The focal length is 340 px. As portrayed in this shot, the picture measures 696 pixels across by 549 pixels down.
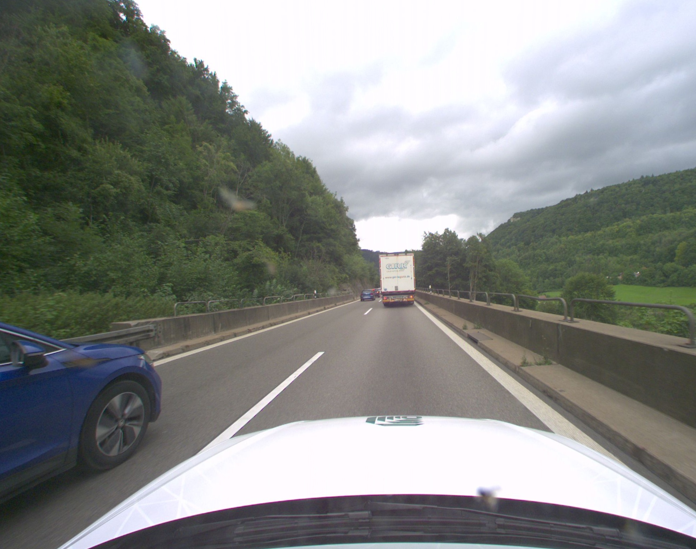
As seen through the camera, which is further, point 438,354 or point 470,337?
point 470,337

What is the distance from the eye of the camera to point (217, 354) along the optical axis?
28.5ft

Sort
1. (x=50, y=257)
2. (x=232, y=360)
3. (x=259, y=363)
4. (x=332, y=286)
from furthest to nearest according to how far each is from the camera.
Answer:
1. (x=332, y=286)
2. (x=50, y=257)
3. (x=232, y=360)
4. (x=259, y=363)

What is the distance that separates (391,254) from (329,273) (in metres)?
29.9

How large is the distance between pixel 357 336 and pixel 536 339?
18.5 feet

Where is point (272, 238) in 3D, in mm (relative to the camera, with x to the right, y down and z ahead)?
(-9112, -4406, 44151)

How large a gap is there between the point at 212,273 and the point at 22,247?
8.00m

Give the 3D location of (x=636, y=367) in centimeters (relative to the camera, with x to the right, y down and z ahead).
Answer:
(325, 103, 348)

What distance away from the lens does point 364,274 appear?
77.4m

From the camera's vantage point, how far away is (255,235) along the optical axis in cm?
4049

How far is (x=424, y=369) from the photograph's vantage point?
6.01 m

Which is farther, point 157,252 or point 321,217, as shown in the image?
point 321,217

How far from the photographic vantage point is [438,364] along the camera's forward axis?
642 centimetres

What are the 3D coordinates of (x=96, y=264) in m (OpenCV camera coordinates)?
(-8.43, -0.30, 12.82)

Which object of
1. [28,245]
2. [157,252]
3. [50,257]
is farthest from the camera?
[157,252]

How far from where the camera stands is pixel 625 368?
3695mm

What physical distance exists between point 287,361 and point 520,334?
16.7 feet

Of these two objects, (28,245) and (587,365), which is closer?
(587,365)

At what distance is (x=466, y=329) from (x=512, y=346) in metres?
3.18

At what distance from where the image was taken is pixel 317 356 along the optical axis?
25.9 feet

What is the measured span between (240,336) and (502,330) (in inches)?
329

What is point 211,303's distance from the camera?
13049 mm

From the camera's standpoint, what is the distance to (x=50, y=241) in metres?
12.9
